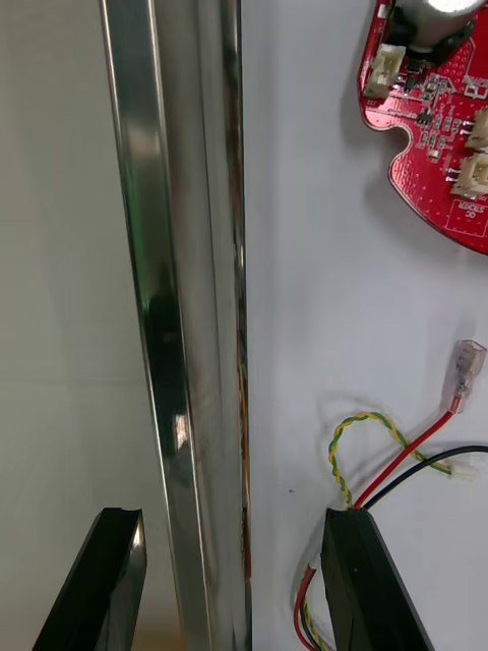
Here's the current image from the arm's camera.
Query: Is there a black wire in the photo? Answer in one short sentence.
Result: Yes, there is a black wire at the lower right.
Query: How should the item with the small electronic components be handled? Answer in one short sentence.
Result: Hold it by its edges and avoid pressing on the components or connectors.
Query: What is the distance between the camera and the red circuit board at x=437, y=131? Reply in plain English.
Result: Around 0.09 m.
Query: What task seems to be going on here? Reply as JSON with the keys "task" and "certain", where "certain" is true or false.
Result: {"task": "assembling or sorting electronic parts", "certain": false}
